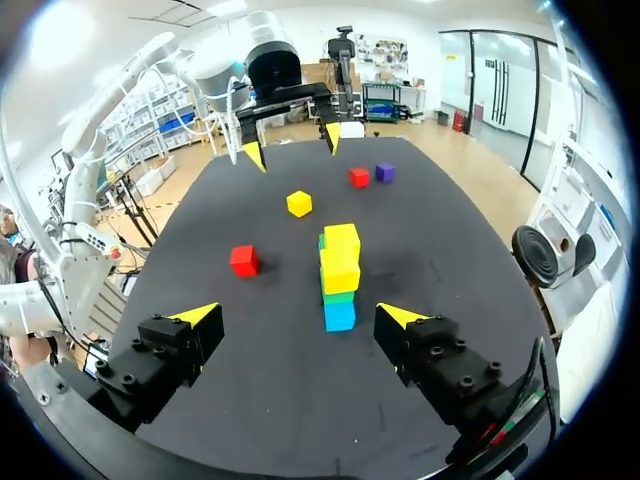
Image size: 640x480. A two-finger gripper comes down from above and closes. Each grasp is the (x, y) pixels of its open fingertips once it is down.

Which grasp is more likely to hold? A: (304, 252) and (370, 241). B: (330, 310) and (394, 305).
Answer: A

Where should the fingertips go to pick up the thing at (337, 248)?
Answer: [[311, 269], [368, 266]]

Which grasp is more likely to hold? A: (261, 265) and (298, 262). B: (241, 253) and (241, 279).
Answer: B

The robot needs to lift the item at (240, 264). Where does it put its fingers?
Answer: [[250, 286], [256, 246]]

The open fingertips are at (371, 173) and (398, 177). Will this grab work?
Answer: Yes

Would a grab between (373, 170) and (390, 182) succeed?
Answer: Yes

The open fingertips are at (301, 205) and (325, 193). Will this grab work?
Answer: No

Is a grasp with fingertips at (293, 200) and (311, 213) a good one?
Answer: Yes

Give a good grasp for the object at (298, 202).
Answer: [[287, 214], [312, 200]]

